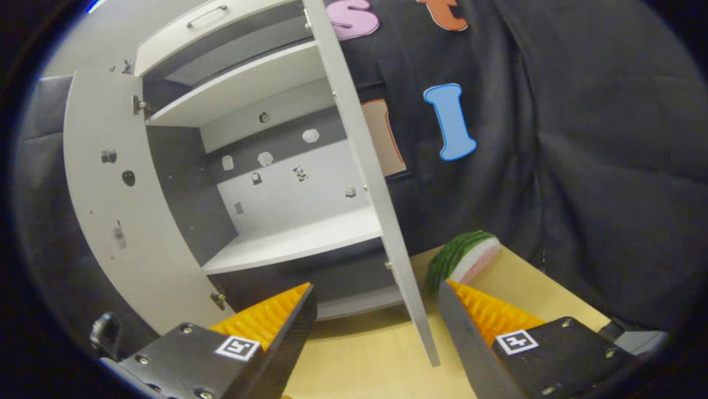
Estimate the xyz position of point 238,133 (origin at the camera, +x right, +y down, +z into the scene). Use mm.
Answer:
(-390, -241, 700)

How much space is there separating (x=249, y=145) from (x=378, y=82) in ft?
1.625

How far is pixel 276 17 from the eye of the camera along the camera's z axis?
0.422 metres

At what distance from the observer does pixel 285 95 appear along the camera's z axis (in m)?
0.677

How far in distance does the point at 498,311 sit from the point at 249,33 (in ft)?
2.563

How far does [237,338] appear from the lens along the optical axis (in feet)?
0.243

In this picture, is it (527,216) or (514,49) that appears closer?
(514,49)

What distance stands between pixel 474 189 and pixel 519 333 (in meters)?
0.902

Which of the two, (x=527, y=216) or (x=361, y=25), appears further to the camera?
(x=527, y=216)

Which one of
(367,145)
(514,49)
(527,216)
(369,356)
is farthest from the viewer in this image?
(527,216)

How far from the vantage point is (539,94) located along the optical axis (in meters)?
0.683

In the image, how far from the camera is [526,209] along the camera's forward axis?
914mm

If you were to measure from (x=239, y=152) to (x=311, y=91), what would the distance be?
326 mm

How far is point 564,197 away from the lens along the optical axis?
766mm

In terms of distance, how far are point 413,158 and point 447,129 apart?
0.583 ft

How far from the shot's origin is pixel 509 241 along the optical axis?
0.971 m

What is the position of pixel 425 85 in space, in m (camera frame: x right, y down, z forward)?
(0.244, -0.456, 0.723)

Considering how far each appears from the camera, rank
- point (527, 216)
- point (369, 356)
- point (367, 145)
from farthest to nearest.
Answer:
point (527, 216) → point (369, 356) → point (367, 145)

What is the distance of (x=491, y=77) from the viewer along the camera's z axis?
0.704 m

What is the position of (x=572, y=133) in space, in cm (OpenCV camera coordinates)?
(86.3, -28.7, 61.4)

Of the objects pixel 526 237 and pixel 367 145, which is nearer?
pixel 367 145

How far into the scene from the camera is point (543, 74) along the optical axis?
0.613 m

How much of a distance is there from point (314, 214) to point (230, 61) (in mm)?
671
